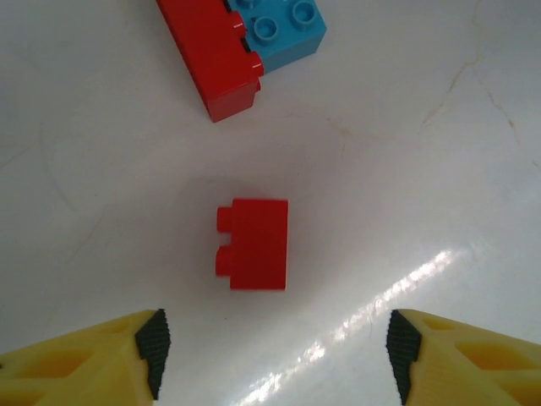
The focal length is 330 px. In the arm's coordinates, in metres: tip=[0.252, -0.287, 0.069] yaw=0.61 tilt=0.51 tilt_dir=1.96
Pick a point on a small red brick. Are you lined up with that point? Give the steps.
Small red brick: pixel (254, 244)
Going straight down, the gripper lands at: (262, 288)
Offset right in the image ≈ -0.005 m
Offset up in the image ≈ 0.021 m
Image right, in the arm's axes = (cos(yaw), sin(yaw)) = (cos(0.61), sin(0.61)) = (0.820, 0.573)
Image up, in the arm's axes = (-sin(yaw), cos(yaw)) = (-0.573, 0.820)
Move = offset right × image right + offset up × image up = -0.005 × (0.820, 0.573) + 0.021 × (-0.573, 0.820) = (-0.016, 0.014) m
Target = tip + move = (0.252, -0.287) + (-0.016, 0.014) = (0.236, -0.273) m
Distance to move = √((-0.016)² + 0.014²) = 0.021 m
Lined up (within 0.02 m)? 0.021 ≥ 0.02, so no
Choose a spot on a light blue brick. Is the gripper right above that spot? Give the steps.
Light blue brick: pixel (283, 25)
Going straight down, the gripper lands at: (262, 288)
Offset right in the image ≈ 0.008 m
Offset up in the image ≈ 0.104 m
Image right, in the arm's axes = (cos(yaw), sin(yaw)) = (cos(0.61), sin(0.61)) = (0.820, 0.573)
Image up, in the arm's axes = (-sin(yaw), cos(yaw)) = (-0.573, 0.820)
Move = offset right × image right + offset up × image up = 0.008 × (0.820, 0.573) + 0.104 × (-0.573, 0.820) = (-0.053, 0.090) m
Target = tip + move = (0.252, -0.287) + (-0.053, 0.090) = (0.199, -0.197) m
Distance to move = √((-0.053)² + 0.090²) = 0.104 m
Lined up (within 0.02 m)? 0.104 ≥ 0.02, so no
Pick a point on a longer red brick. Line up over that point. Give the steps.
Longer red brick: pixel (212, 63)
Going straight down, the gripper lands at: (262, 288)
Offset right in the image ≈ -0.018 m
Offset up in the image ≈ 0.084 m
Image right, in the arm's axes = (cos(yaw), sin(yaw)) = (cos(0.61), sin(0.61)) = (0.820, 0.573)
Image up, in the arm's axes = (-sin(yaw), cos(yaw)) = (-0.573, 0.820)
Move = offset right × image right + offset up × image up = -0.018 × (0.820, 0.573) + 0.084 × (-0.573, 0.820) = (-0.063, 0.059) m
Target = tip + move = (0.252, -0.287) + (-0.063, 0.059) = (0.189, -0.228) m
Distance to move = √((-0.063)² + 0.059²) = 0.086 m
Lined up already (within 0.02 m)? 0.086 ≥ 0.02, so no
